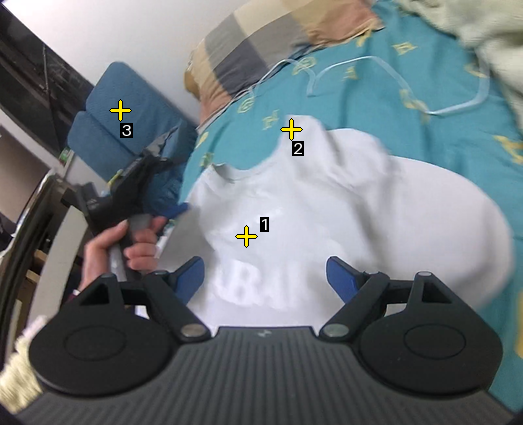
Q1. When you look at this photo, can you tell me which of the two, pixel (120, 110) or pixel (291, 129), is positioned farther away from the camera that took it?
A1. Pixel (120, 110).

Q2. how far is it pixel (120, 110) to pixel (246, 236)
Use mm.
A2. Approximately 1167mm.

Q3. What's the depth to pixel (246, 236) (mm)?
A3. Approximately 336mm.

